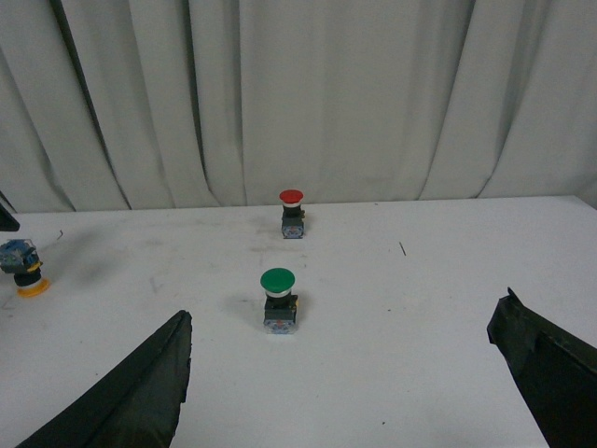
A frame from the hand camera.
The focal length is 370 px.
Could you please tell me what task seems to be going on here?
Picking up or pressing buttons
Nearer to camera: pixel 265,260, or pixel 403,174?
Pixel 265,260.
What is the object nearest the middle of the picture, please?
A green push button
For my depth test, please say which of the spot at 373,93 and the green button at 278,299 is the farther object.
The spot at 373,93.
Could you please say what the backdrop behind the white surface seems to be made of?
It seems to be made of pale, draped fabric.
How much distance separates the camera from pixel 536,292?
48.7 centimetres.
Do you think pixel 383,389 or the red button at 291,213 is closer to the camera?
Pixel 383,389.
